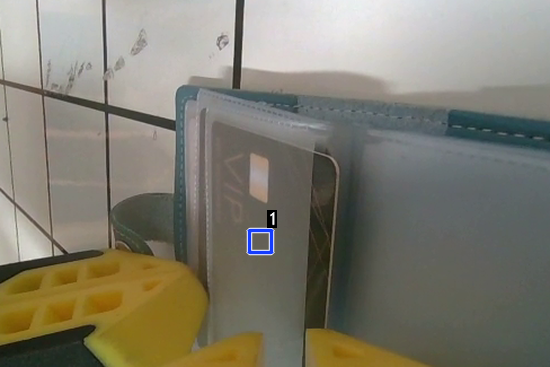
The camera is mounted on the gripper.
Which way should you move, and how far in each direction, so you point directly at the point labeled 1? The move is 0.6 centimeters left and 0.8 centimeters up.
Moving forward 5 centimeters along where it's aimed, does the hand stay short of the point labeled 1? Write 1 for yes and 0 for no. 0
